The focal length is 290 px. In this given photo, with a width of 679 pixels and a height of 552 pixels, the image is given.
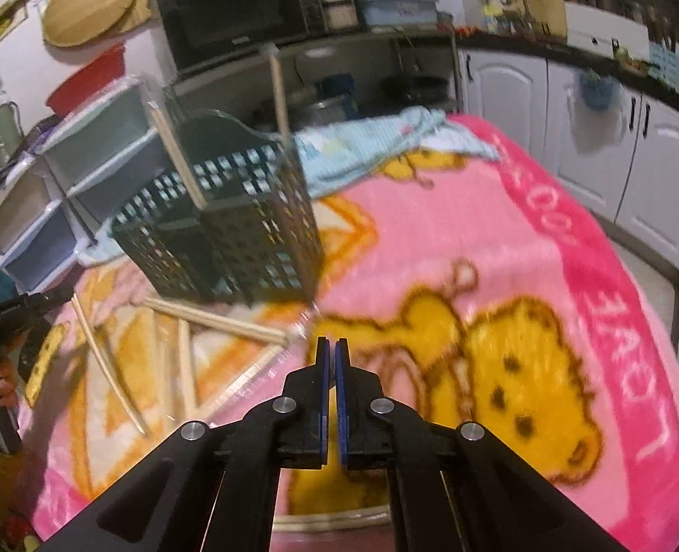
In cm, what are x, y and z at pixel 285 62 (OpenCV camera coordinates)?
(-21.4, -87.1, 94.7)

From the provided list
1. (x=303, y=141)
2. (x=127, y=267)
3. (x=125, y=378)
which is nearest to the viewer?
(x=125, y=378)

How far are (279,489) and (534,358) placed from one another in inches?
7.45

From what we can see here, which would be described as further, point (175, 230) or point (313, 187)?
point (313, 187)

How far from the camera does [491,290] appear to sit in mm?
212

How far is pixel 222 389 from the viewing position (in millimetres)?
191

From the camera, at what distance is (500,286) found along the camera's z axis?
0.694 feet

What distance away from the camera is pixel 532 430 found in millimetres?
133

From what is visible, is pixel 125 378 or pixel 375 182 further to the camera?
pixel 375 182

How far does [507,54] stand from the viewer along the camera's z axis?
0.773m

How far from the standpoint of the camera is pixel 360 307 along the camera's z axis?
0.753 ft

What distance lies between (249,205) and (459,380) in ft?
0.580

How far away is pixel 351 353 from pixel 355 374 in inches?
4.26

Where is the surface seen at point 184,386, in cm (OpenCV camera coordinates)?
(-12.4, 9.0, 20.0)

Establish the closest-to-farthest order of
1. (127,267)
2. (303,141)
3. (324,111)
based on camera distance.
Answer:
(127,267) < (303,141) < (324,111)

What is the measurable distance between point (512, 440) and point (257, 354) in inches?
7.62

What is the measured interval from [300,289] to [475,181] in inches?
10.10

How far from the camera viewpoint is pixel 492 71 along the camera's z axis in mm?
886

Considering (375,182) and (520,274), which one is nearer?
(520,274)

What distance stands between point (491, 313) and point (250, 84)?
115.4cm

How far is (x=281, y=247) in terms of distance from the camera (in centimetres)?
20.1

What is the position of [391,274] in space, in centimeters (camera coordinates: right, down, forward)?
(4.3, -0.1, 24.4)

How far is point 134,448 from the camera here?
0.166 m
